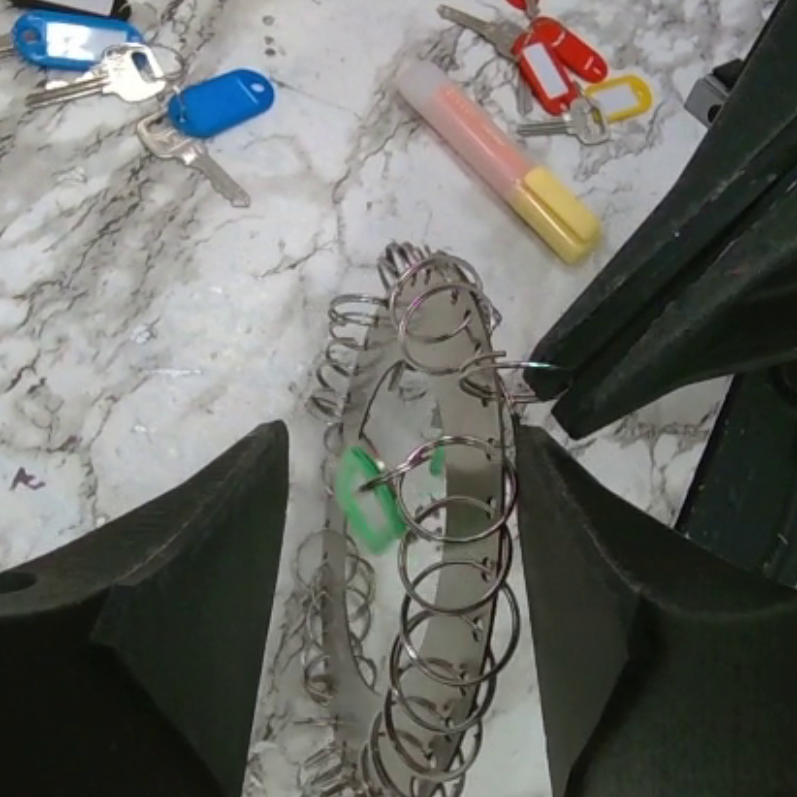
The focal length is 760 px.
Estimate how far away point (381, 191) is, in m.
0.33
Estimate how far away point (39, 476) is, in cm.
24.2
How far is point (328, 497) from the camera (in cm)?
26.9
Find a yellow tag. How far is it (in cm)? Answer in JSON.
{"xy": [625, 95], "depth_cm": 40.8}
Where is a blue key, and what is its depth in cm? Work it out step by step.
Pixel: (227, 99)
Opposite edges: (211, 81), (232, 127)
Apparent size = √((232 − 211)² + (127 − 81)²) = 51 px
Real size ≈ 2.1 cm
Depth = focal length × real size ÷ apparent size = 760 × 2.1 ÷ 51 = 31.3 cm
